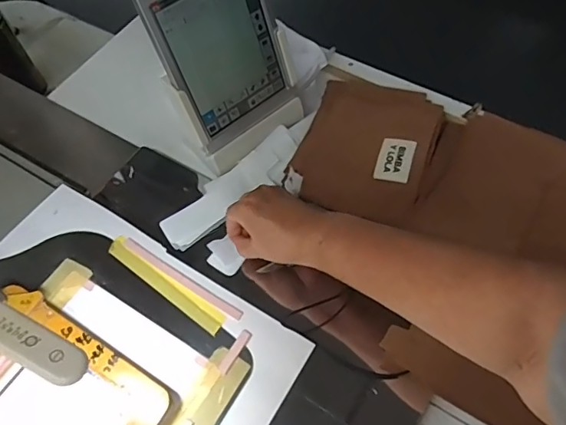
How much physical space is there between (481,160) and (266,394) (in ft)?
1.32

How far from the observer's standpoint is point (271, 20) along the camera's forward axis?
0.56 meters

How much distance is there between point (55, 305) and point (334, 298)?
12.50 inches

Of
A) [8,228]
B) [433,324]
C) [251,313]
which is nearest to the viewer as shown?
[433,324]

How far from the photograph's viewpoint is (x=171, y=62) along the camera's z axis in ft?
1.67

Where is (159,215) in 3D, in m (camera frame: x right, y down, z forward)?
(-0.151, 0.004, 0.579)

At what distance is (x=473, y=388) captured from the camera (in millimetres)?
456

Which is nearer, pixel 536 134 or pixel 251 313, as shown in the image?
pixel 251 313

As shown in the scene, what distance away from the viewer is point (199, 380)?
481mm

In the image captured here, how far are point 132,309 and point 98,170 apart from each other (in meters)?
0.22

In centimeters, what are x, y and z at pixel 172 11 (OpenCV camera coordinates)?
(-11.3, -20.6, 48.7)

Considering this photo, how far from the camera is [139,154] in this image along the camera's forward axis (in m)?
0.63

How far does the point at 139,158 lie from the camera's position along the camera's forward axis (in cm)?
62.5

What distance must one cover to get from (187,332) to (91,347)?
96 millimetres

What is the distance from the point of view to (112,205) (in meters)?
0.59

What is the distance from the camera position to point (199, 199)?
0.59 m

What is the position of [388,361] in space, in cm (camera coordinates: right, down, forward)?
(10.7, 15.2, 48.1)

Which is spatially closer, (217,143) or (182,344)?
(182,344)

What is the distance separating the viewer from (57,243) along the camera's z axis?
1.862ft

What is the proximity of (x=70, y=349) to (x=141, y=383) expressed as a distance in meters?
0.15

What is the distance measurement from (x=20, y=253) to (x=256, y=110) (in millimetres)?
334

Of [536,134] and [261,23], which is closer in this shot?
[261,23]

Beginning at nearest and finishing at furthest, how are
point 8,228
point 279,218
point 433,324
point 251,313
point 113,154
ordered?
point 433,324
point 279,218
point 251,313
point 8,228
point 113,154
